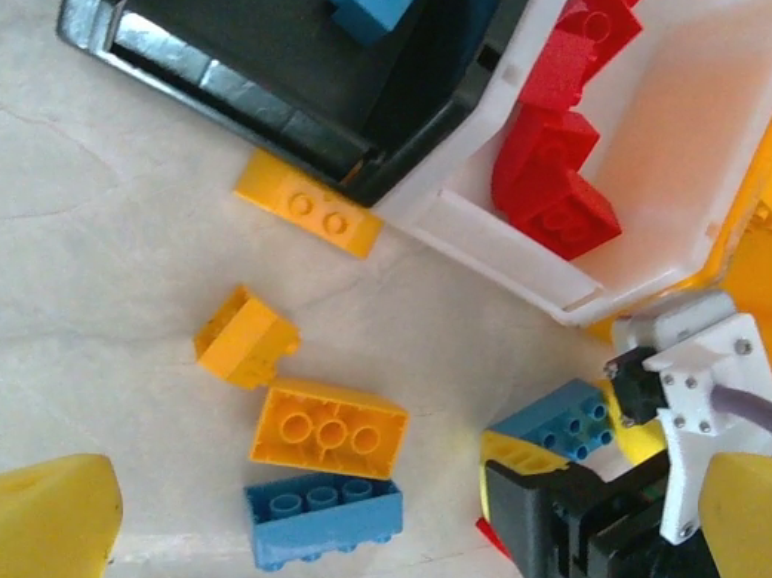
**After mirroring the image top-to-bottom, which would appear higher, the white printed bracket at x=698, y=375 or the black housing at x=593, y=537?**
the black housing

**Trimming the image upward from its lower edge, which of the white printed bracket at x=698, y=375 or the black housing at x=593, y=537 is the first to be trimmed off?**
the black housing

